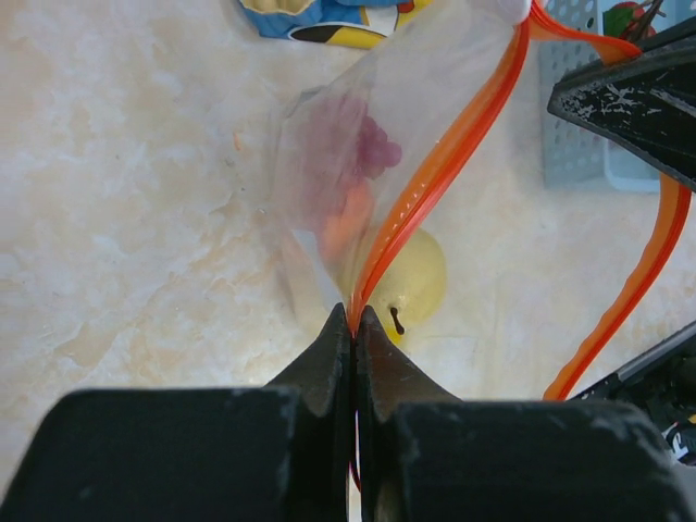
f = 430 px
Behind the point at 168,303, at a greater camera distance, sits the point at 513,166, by 9.3 centimeters.
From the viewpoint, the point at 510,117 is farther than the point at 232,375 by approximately 7.9 centimeters.
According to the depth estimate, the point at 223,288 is 34.3 centimeters from the camera.
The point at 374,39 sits 36.6 centimeters from the camera.
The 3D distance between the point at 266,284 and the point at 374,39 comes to 23.0 centimeters.
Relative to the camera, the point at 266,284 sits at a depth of 35.3 centimeters.
